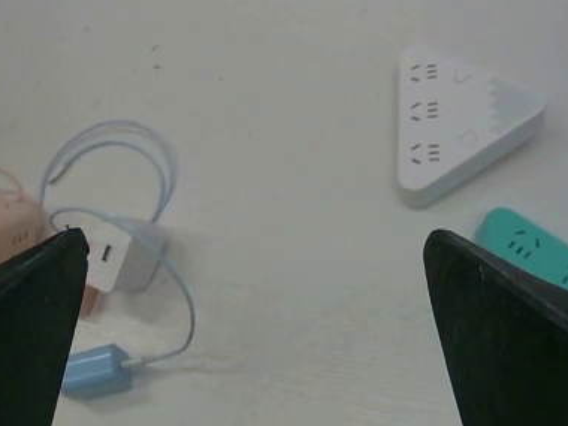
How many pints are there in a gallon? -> There are 8 pints in a gallon.
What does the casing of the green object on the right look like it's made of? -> It looks like it's made of plastic.
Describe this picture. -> A gripper's two dark fingers reach over a pale surface holding a white triangular power socket, a green socket piece, a white charger, and a light blue cable with a blue block on its end.
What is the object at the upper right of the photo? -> A white triangular power socket
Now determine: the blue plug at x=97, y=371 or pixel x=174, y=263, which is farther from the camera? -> That would be pixel x=174, y=263.
